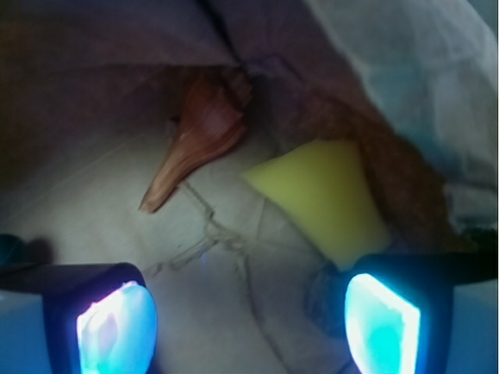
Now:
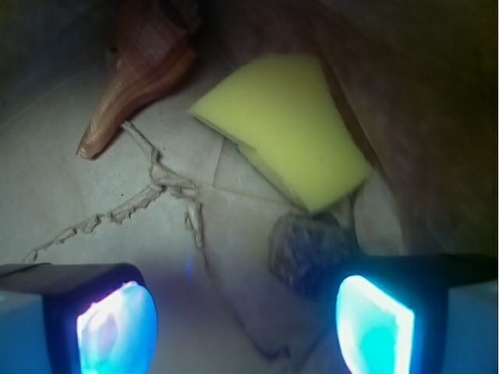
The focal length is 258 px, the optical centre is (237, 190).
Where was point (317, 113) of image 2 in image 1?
[352, 191]
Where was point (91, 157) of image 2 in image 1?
[151, 212]
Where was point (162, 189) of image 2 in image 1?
[214, 243]
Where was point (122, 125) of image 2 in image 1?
[179, 184]
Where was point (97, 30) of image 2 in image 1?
[155, 96]
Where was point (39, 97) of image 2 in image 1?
[103, 156]
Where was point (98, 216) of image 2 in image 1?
[160, 264]
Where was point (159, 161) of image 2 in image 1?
[211, 218]
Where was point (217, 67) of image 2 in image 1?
[260, 133]
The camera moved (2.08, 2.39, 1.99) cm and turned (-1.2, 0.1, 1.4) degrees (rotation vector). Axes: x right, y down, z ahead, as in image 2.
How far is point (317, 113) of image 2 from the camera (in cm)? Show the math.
In image 1: (352, 191)
Lens distortion: small
Without the rotation = (352, 191) rotated by (1.2, -0.1, -1.4) degrees = (351, 183)
Disparity in y = 183 - 113 = 70 px
Pixels from centre = 183 - 190 = -7 px
Depth = (focal length × move down - pixels from centre × move ahead) / disparity = (258 × 2.39 - (-7) × 1.99) / 70 = (616.62 - (-13.93)) / 70 = 630.55 / 70 = 9.0 cm
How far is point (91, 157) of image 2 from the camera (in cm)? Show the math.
In image 1: (151, 212)
Lens distortion: small
Without the rotation = (151, 212) rotated by (1.2, -0.1, -1.4) degrees = (151, 209)
Disparity in x = 151 - 91 = 60 px
Pixels from centre = 151 - 237 = -86 px
Depth = (focal length × move right - pixels from centre × move ahead) / disparity = (258 × 2.08 - (-86) × 1.99) / 60 = (536.64 - (-171.14)) / 60 = 707.78 / 60 = 11.8 cm
